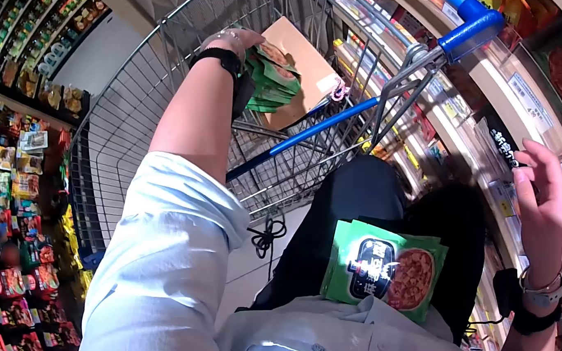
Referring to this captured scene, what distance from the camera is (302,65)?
0.471 meters

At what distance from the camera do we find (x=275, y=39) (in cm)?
51.9

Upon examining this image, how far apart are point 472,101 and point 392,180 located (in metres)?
0.252

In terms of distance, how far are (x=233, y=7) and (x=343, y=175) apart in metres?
0.514

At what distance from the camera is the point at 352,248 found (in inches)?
13.07

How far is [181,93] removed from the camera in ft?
0.730

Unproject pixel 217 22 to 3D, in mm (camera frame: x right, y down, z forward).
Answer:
(-176, -410, 570)

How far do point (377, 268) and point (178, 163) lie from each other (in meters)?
0.284

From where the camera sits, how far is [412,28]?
41.2 cm

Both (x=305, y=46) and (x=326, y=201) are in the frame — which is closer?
(x=326, y=201)

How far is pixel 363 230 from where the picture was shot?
13.04 inches

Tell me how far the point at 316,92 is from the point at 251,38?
0.534ft

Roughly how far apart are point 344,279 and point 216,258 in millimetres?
220

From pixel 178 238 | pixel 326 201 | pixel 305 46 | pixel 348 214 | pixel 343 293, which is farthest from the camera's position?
pixel 305 46

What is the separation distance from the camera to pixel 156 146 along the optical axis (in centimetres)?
19.5

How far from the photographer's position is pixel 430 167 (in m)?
0.584

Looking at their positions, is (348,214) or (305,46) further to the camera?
(305,46)

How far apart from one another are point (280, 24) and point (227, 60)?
0.320 m

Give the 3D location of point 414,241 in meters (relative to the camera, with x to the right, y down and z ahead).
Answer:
(0.184, 0.090, 0.305)

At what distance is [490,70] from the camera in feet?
0.744

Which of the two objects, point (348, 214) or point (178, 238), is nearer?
point (178, 238)

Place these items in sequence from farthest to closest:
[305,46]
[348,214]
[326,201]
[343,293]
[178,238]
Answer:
[305,46] → [326,201] → [348,214] → [343,293] → [178,238]

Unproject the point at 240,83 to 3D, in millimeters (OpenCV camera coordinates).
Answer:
(-56, -126, 325)
